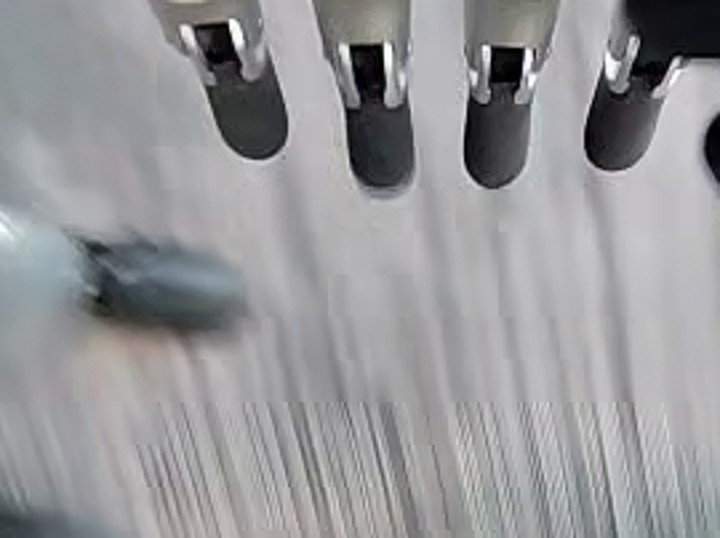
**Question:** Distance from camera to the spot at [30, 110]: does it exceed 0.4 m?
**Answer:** yep

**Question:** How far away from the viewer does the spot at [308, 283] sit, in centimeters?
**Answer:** 58.6 cm.

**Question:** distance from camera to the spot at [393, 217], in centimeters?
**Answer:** About 59.6 cm from the camera.

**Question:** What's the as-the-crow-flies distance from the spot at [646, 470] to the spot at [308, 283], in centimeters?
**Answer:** Approximately 31.9 cm.

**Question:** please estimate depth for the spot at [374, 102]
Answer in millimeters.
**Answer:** Depth: 161 mm.

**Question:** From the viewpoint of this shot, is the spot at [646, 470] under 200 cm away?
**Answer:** yep

